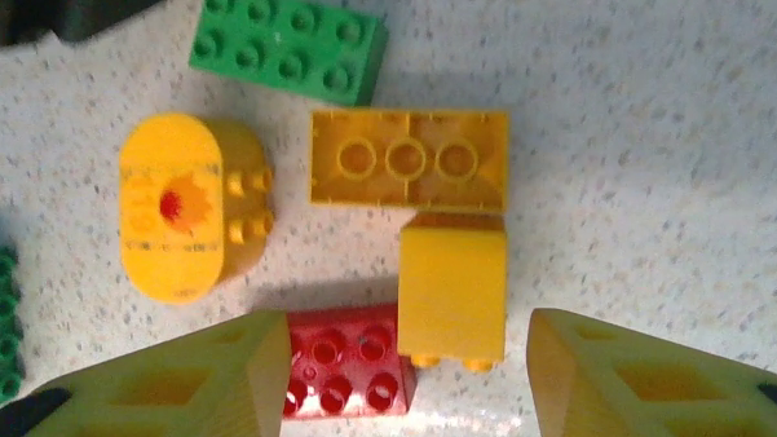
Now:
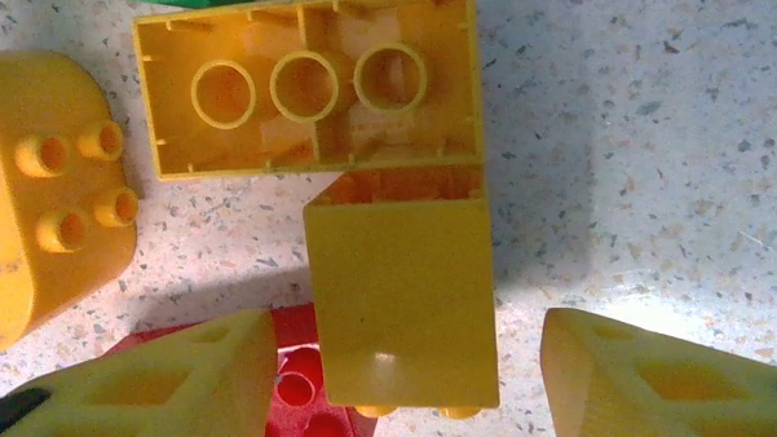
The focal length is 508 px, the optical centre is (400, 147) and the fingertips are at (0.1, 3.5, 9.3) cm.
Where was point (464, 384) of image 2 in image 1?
[484, 346]
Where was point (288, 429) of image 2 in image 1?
[364, 378]
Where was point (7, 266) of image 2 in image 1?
[210, 246]
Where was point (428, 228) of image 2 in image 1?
[474, 246]
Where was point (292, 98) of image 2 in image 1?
[396, 165]
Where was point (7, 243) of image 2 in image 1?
[213, 232]
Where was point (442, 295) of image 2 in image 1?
[476, 288]
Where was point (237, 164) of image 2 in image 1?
[360, 200]
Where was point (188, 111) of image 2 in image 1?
[332, 166]
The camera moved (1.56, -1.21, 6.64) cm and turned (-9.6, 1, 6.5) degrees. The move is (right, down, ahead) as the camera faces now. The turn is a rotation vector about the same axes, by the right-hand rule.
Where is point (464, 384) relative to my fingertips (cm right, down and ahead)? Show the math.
Same point in image 1: (484, 346)
Lens distortion: small
With the camera's turn undone = (484, 346) rotated by (9.6, -1, -6.5) degrees = (487, 243)
Disparity in y = 243 - 384 = -141 px
Pixels from centre = 243 - 147 = 96 px
Depth = (focal length · move down - pixels from centre · move ahead) / disparity = (508 · (-1.21) - 96 · 6.64) / (-141) = (-614.68 - 637.44) / (-141) = -1252.12 / (-141) = 8.9 cm
Right of the camera = (x - centre x) · depth / focal length = (464 - 400) · 8.9 / 508 = 1.1 cm
Down from the camera = (y - centre y) · depth / focal length = (384 - 147) · 8.9 / 508 = 4.2 cm
From the fingertips = (right, down, depth) - fingertips = (1.1, 4.2, 8.9) - (0.1, 3.5, 9.3) = (1.0, 0.7, -0.4) cm
Between the fingers? yes
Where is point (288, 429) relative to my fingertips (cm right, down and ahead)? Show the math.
Same point in image 1: (364, 378)
Lens distortion: small
With the camera's turn undone = (364, 378) rotated by (9.6, -1, -6.5) degrees = (378, 285)
Disparity in y = 285 - 429 = -144 px
Pixels from centre = 285 - 147 = 138 px
Depth = (focal length · move down - pixels from centre · move ahead) / disparity = (508 · (-1.21) - 138 · 6.64) / (-144) = (-614.68 - 916.32) / (-144) = -1531 / (-144) = 10.6 cm
Right of the camera = (x - centre x) · depth / focal length = (288 - 400) · 10.6 / 508 = -2.3 cm
Down from the camera = (y - centre y) · depth / focal length = (429 - 147) · 10.6 / 508 = 5.9 cm
From the fingertips = (right, down, depth) - fingertips = (-2.3, 5.9, 10.6) - (0.1, 3.5, 9.3) = (-2.4, 2.4, 1.3) cm
Between the fingers? no
